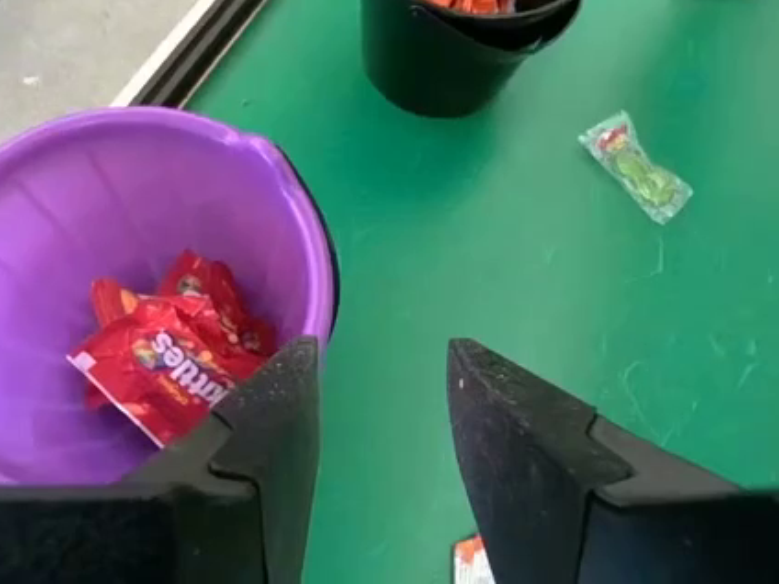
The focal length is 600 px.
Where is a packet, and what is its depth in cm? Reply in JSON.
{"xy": [654, 188], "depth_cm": 41.1}
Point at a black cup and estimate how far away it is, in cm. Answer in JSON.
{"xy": [443, 54], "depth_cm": 34.8}
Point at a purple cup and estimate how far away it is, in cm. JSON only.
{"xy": [125, 186], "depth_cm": 29.3}
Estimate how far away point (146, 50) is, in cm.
147.0
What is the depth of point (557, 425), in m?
0.072
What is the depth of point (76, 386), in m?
0.312
